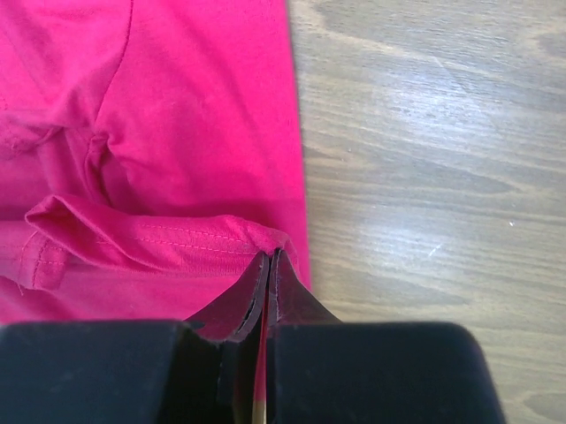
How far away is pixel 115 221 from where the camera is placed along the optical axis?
175 mm

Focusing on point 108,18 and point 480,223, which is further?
point 480,223

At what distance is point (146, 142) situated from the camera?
182 millimetres

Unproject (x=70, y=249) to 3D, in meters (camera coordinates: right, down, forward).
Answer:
(-0.104, 0.017, 0.167)

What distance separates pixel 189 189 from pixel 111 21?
0.294 ft

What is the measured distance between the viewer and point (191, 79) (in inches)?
6.90

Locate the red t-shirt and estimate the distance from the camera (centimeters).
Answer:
(178, 132), 18.2 centimeters

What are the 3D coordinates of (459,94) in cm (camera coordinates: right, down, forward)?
(9.0, -6.2, 17.8)

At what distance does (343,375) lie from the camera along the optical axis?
0.100 ft

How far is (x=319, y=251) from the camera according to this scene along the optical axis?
0.21 meters

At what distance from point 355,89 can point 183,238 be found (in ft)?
0.39

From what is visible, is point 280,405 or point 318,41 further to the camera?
point 318,41

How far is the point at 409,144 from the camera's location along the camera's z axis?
0.19 meters

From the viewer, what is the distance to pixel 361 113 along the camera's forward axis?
18.5 centimetres

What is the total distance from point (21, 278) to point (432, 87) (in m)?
0.24

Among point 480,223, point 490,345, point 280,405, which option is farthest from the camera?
point 490,345

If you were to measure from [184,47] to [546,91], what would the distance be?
0.18 meters

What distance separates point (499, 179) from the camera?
0.623 feet
